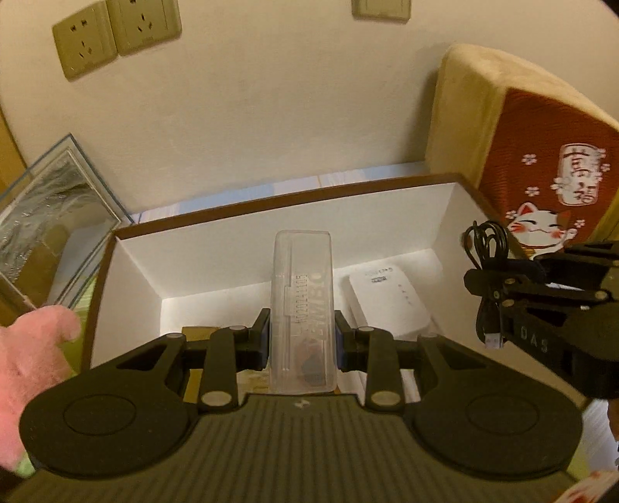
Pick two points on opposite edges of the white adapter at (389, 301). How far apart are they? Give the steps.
Physical size ≈ 6.4 cm
Edge pixels: (352, 316), (416, 291)
Size in the image = √((416 − 352)² + (316 − 291)²) = 69 px
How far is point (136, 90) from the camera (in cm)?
28.4
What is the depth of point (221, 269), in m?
0.28
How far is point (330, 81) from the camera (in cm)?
34.1
